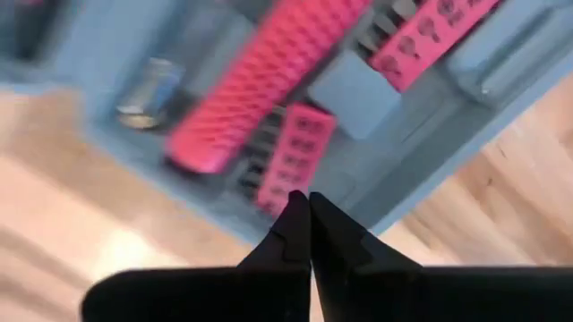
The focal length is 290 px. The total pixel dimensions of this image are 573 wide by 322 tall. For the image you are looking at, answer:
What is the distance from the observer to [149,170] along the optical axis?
0.13m

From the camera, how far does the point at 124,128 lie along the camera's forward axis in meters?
0.12

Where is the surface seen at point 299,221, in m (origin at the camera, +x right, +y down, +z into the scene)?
(0.004, 0.016, 0.079)

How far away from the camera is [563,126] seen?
0.13 meters

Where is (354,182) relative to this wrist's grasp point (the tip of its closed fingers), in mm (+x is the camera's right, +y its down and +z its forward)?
(22, -9, 28)

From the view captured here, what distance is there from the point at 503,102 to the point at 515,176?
0.05 metres

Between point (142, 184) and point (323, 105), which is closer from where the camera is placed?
point (323, 105)

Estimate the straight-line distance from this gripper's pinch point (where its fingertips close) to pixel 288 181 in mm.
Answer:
20

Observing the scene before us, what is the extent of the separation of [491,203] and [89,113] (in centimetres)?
19.4

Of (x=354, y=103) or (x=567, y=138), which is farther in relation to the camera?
(x=567, y=138)

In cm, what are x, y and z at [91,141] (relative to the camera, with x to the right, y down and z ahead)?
(-8.5, -0.9, 12.6)

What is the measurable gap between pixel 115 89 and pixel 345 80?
91 mm

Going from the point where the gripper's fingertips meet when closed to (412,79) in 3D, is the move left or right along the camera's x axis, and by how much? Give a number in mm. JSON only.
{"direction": "right", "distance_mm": 38}

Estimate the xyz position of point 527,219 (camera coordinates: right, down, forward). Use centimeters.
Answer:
(12.9, 3.1, 15.3)

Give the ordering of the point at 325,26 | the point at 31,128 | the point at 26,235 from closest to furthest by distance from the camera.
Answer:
1. the point at 325,26
2. the point at 31,128
3. the point at 26,235

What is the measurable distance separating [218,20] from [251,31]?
13 mm

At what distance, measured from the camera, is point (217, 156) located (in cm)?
11.7

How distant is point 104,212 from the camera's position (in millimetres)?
144

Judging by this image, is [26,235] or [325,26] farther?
[26,235]

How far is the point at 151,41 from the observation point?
4.29 inches

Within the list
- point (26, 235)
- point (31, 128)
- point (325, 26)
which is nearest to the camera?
point (325, 26)

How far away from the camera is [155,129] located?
0.12 meters

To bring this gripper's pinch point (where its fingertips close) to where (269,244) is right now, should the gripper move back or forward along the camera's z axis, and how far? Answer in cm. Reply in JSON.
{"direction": "back", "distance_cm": 4.3}

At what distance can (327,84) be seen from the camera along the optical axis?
0.359ft

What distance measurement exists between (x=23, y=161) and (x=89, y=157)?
3.0cm

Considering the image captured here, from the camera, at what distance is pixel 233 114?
4.40 inches

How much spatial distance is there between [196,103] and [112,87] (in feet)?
0.11
